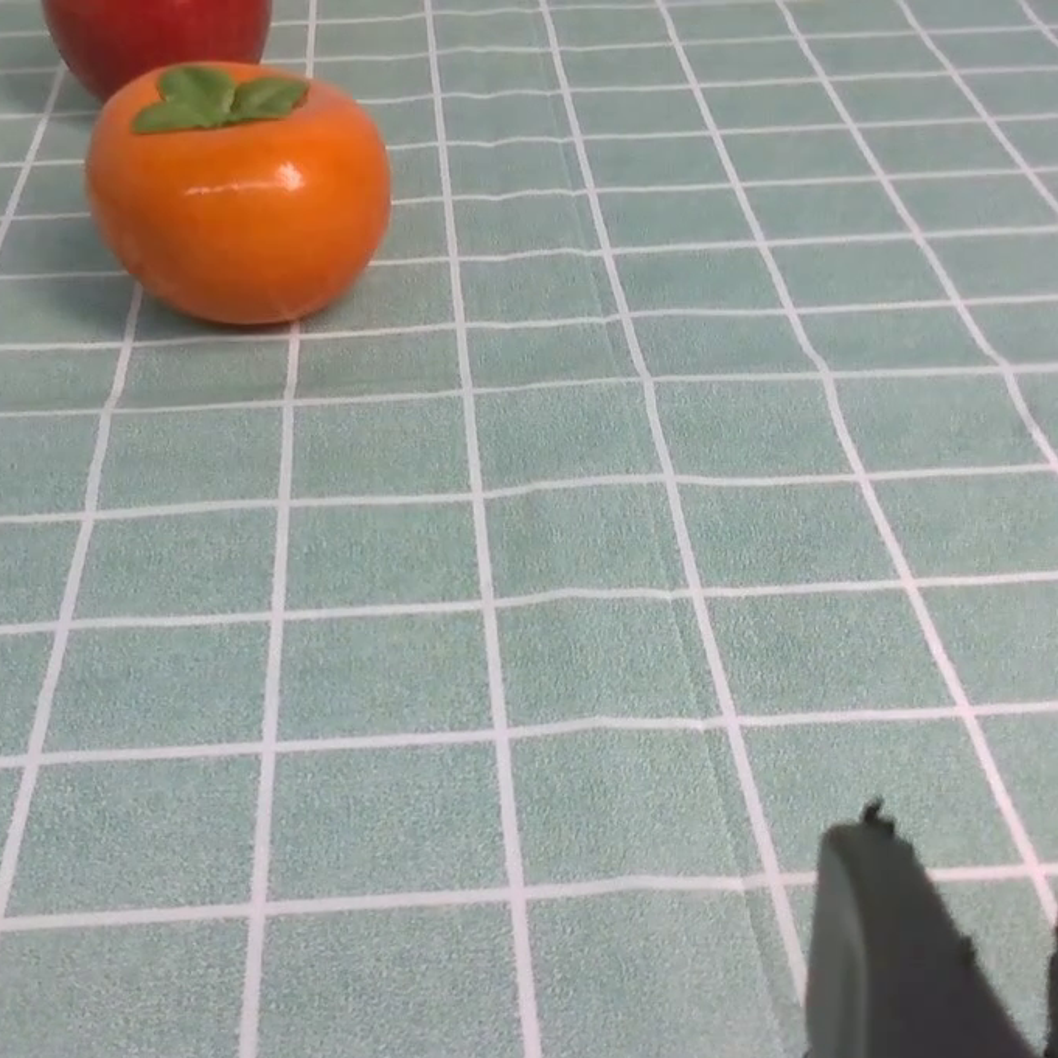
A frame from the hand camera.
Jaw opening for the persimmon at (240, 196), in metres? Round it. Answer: approximately 0.09 metres
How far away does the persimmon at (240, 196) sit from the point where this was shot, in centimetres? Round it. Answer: approximately 39 centimetres
